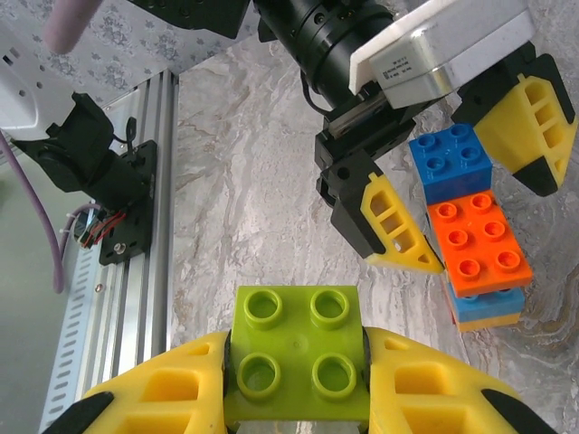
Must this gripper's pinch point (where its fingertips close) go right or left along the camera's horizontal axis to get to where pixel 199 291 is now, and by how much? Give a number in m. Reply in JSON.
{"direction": "left", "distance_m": 0.092}

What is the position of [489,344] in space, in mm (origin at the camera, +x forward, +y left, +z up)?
(232, -132, -84)

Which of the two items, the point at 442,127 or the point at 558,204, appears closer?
the point at 558,204

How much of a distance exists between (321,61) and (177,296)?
269mm

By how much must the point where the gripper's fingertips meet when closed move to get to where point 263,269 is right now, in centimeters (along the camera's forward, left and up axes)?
(24.1, 2.7, -1.4)

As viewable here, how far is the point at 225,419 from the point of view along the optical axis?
0.058 meters

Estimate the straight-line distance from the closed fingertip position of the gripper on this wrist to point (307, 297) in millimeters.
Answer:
17

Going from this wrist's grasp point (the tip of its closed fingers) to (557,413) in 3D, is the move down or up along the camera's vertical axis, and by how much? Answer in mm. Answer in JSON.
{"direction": "down", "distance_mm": 77}

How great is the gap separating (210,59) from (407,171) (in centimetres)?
44.6

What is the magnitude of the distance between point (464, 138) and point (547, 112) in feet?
0.160

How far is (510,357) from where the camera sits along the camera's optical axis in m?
0.223

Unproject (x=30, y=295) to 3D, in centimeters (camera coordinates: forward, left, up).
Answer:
(46.2, 34.4, -10.3)

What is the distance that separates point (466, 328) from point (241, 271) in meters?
0.208

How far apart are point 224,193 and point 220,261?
91 mm

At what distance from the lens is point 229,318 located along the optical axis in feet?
1.056

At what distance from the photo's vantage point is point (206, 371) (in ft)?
0.231

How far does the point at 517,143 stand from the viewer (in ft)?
0.616

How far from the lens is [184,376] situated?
7.0 cm

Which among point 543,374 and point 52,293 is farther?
point 52,293

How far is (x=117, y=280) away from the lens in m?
0.411

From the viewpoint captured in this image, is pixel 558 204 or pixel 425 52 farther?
pixel 558 204

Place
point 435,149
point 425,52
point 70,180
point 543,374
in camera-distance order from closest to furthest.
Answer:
point 425,52, point 435,149, point 543,374, point 70,180

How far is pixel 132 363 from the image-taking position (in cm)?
34.0

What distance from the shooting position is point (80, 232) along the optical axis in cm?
48.1

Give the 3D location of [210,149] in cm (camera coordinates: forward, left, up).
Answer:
(47.2, 10.7, 9.0)

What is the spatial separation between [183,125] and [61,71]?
0.970ft

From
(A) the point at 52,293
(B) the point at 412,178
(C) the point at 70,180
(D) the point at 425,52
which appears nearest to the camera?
(D) the point at 425,52
